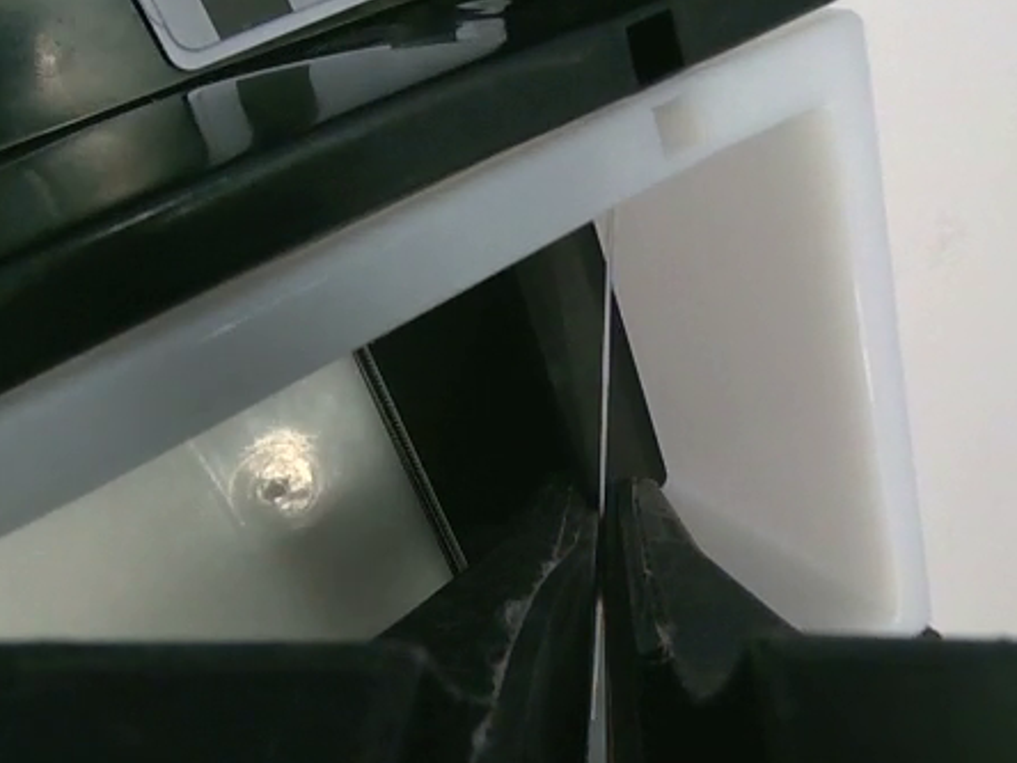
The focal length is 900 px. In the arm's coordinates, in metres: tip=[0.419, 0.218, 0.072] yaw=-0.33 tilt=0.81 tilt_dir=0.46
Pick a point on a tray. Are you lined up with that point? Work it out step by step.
Tray: pixel (873, 358)
Spot straight below the gripper: (478, 410)
Gap right in the picture: about 0.035 m
Gap up in the picture: about 0.022 m
Picture right, in the arm's axes = (cos(yaw), sin(yaw)) = (cos(-0.33), sin(-0.33)) = (0.946, -0.324)
Picture up, in the arm's axes = (-sin(yaw), cos(yaw)) = (0.324, 0.946)
Move = gap right * picture right + gap up * picture up = 0.035 * (0.946, -0.324) + 0.022 * (0.324, 0.946) = (0.040, 0.009) m
New position = tip + move = (0.419, 0.218) + (0.040, 0.009) = (0.459, 0.227) m
Length of the move = sqrt(0.040^2 + 0.009^2) = 0.041 m
Lined up (within 0.02 m)? 0.041 >= 0.02, so no
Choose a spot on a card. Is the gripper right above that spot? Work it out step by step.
Card: pixel (603, 370)
Spot straight below the gripper: (478, 410)
Gap right in the picture: about 0.024 m
Gap up in the picture: about 0.006 m
Picture right, in the arm's axes = (cos(yaw), sin(yaw)) = (cos(-0.33), sin(-0.33)) = (0.946, -0.324)
Picture up, in the arm's axes = (-sin(yaw), cos(yaw)) = (0.324, 0.946)
Move = gap right * picture right + gap up * picture up = 0.024 * (0.946, -0.324) + 0.006 * (0.324, 0.946) = (0.025, -0.002) m
New position = tip + move = (0.419, 0.218) + (0.025, -0.002) = (0.444, 0.216) m
Length of the move = sqrt(0.025^2 + (-0.002)^2) = 0.025 m
Lined up (within 0.02 m)? 0.025 >= 0.02, so no
